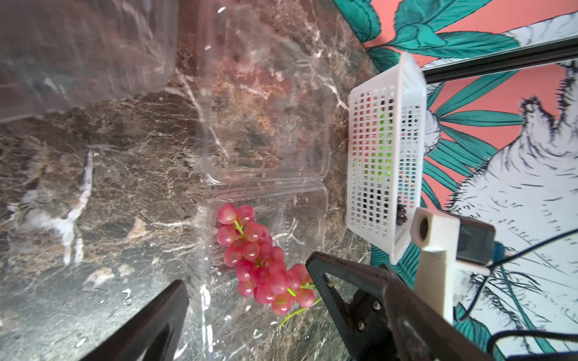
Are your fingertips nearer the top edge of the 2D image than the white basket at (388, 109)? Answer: no
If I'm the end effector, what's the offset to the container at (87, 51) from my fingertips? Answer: left: 12.7 cm; up: 9.6 cm; forward: 8.9 cm
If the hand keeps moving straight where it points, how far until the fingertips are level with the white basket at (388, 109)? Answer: 28.6 cm
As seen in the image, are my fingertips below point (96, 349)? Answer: no
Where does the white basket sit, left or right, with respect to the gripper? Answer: right
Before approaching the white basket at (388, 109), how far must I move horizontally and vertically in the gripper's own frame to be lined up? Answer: right: 17.5 cm; up: 2.7 cm
